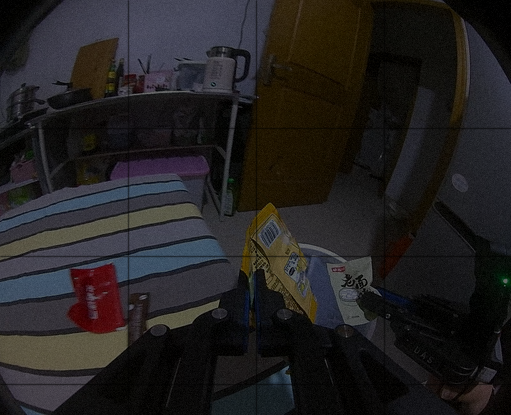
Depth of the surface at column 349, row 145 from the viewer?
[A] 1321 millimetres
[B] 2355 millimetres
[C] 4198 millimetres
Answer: [B]
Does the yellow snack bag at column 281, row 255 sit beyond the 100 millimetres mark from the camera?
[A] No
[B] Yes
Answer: [B]
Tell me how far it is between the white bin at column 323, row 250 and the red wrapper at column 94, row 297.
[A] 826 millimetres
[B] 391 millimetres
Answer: [B]
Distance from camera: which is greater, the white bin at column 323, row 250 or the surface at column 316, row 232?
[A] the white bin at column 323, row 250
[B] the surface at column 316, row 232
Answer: [B]
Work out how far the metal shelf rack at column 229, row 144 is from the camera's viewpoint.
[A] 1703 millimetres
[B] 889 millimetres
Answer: [B]
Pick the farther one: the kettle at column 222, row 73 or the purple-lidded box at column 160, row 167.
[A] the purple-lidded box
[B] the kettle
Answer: [A]
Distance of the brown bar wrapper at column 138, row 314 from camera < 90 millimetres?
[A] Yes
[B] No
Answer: [B]
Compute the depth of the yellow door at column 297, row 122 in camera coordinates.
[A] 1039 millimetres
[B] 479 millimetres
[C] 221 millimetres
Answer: [A]
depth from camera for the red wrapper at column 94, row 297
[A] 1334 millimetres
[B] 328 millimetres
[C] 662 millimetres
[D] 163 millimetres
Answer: [D]
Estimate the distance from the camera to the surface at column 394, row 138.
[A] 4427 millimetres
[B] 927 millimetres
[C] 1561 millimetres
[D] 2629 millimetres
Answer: [D]
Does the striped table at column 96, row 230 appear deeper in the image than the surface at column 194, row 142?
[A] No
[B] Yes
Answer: [A]
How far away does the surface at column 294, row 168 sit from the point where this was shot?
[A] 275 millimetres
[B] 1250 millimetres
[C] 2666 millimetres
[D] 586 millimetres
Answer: [B]
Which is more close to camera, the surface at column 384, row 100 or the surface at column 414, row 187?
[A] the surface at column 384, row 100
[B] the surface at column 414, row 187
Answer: [B]
